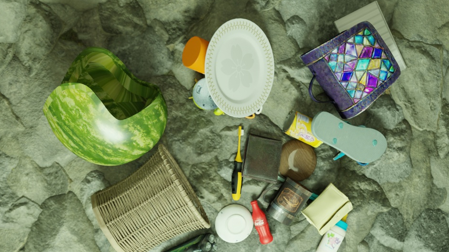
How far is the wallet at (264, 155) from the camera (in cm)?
116.1
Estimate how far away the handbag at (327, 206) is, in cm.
117.0
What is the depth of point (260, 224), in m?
1.157
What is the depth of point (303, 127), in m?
1.142
